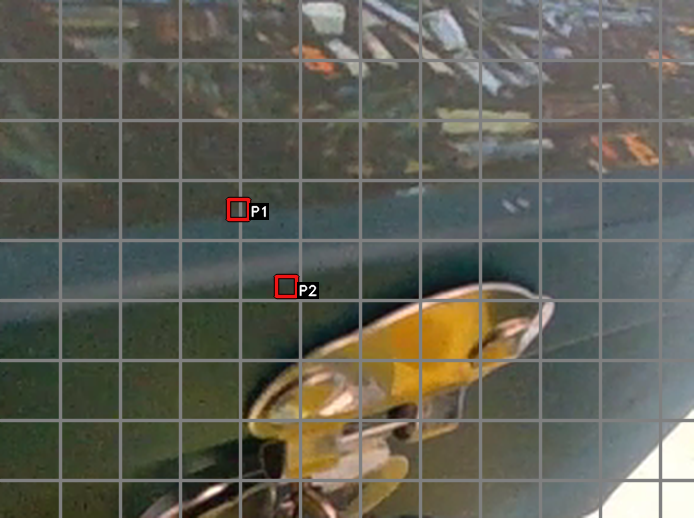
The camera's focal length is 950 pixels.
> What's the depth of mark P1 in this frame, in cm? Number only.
5.1
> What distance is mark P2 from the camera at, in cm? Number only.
5.2
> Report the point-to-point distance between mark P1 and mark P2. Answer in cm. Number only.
0.5
